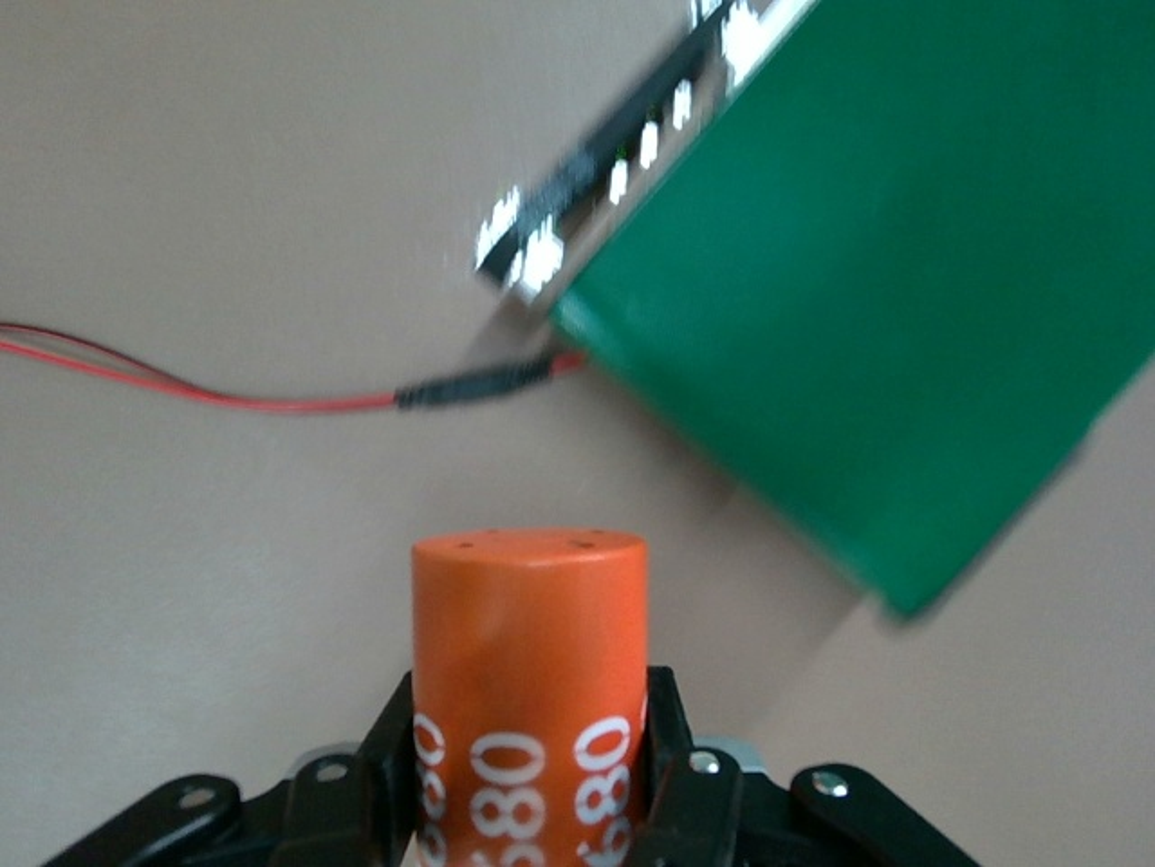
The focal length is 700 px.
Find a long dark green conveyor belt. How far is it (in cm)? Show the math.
Location: (903, 251)
Edges: (755, 78), (1120, 389)
Span in pixels = √((1120 - 755)² + (389 - 78)²) = 480 px
Physical span ≈ 14.3 cm
Distance = focal length × physical span / span in pixels = 700 × 14.3 / 480 = 20.9 cm
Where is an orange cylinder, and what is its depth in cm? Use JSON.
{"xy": [527, 631], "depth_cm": 11.9}
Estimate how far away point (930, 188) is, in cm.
20.1
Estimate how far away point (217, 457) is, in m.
0.27
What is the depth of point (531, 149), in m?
0.26
